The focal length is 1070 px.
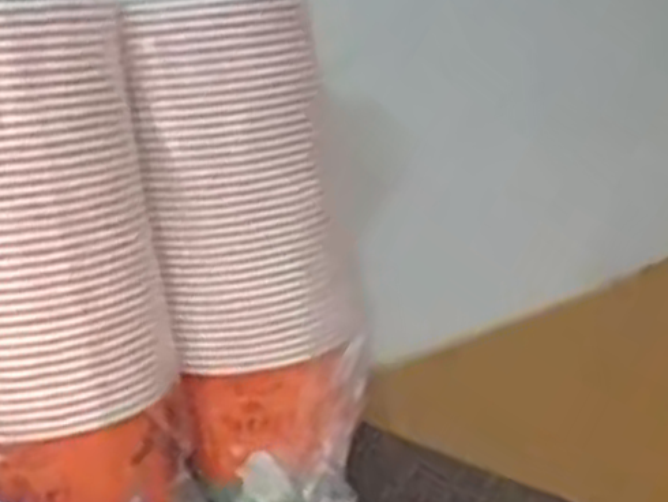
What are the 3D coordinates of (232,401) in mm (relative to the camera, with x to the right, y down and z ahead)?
(-81, 121, 869)

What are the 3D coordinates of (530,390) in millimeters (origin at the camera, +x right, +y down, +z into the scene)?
(322, 228, 1728)

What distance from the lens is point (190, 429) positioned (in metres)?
0.863

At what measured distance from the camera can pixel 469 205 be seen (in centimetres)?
145.4

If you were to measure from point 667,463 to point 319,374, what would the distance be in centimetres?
98.8

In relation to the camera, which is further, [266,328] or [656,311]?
[656,311]

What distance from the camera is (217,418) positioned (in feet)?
2.867

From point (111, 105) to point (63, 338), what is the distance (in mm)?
165

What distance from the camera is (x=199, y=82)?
0.791 m

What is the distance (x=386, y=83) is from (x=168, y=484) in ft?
1.804

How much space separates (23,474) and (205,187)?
243 millimetres

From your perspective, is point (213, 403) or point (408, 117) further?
point (408, 117)

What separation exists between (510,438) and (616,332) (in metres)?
0.347

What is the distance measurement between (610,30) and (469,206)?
1.880ft

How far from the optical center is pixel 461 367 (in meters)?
1.698

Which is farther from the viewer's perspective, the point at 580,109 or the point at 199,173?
the point at 580,109

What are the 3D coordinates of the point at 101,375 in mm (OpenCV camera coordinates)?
(-161, 87, 762)

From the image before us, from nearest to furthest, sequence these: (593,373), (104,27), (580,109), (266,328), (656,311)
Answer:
(104,27) → (266,328) → (580,109) → (656,311) → (593,373)

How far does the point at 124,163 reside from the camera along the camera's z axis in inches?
30.67

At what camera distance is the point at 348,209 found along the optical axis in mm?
1523

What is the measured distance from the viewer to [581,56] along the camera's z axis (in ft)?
3.285

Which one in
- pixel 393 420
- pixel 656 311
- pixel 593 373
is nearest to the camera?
pixel 656 311

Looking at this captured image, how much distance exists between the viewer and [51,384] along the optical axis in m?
0.763
